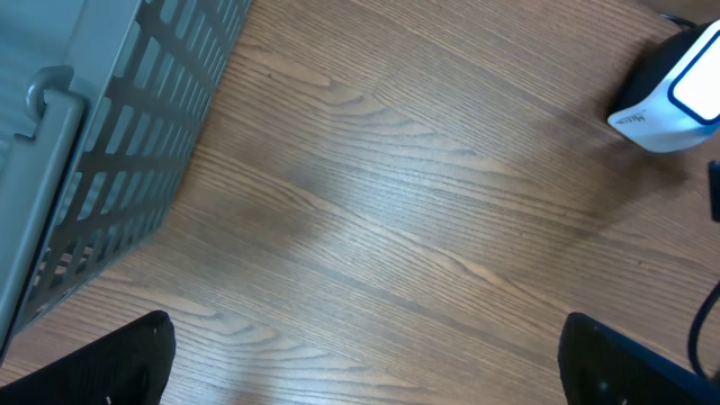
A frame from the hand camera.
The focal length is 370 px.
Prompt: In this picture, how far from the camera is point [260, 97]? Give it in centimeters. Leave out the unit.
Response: 39.3

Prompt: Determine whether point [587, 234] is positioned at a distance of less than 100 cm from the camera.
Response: Yes.

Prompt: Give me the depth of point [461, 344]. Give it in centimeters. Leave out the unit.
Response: 44.6

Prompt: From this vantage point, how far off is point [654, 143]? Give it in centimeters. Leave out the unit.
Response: 43.7

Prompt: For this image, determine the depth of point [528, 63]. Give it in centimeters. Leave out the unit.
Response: 43.2

